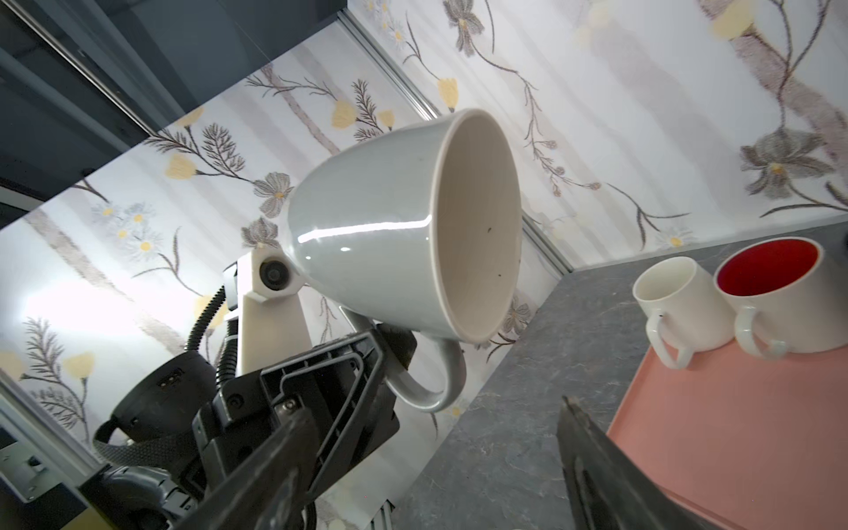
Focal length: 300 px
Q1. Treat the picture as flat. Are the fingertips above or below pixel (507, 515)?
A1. In the picture, the fingertips are above pixel (507, 515).

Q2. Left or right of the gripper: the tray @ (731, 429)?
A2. For the tray, it's right.

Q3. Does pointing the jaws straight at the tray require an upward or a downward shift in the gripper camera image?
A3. Move down in the image.

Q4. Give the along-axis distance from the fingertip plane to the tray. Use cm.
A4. Around 12.9 cm to go.

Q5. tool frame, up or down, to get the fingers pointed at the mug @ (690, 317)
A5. To aim directly at the mug @ (690, 317), the end effector must shift, in its own frame, down.

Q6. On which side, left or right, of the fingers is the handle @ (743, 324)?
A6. Right, no doubt.

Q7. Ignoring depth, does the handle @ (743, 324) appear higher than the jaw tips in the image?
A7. Yes.

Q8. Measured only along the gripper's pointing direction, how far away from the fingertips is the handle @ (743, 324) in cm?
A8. Roughly 17.3 cm.

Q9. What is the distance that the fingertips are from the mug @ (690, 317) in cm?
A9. The fingertips are 41.0 cm from the mug @ (690, 317).

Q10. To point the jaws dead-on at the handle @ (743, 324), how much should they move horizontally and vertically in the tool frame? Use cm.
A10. To line the gripper up with the handle @ (743, 324) in its own frame, it should move 31.1 cm to the right and 10.6 cm down.

